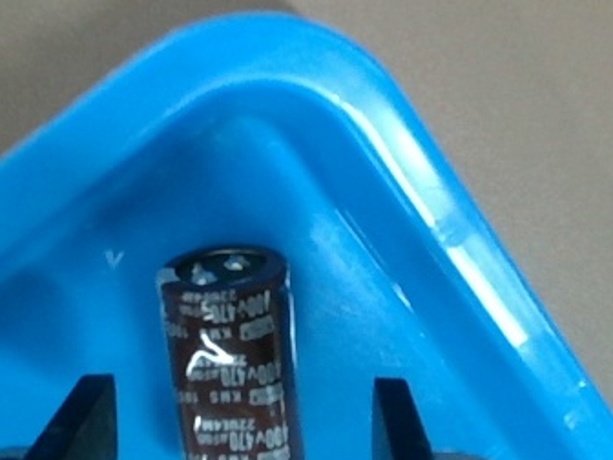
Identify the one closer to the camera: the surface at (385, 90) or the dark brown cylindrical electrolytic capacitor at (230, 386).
the surface at (385, 90)

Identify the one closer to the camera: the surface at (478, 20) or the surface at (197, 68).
the surface at (197, 68)

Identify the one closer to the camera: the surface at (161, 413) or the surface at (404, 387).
the surface at (404, 387)

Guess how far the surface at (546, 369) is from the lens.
16.9 cm

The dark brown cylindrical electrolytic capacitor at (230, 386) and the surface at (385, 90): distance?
7.3 cm

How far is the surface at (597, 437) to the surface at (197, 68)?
13.2 cm

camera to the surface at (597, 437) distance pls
17.9 cm

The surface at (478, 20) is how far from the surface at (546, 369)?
8.5 cm

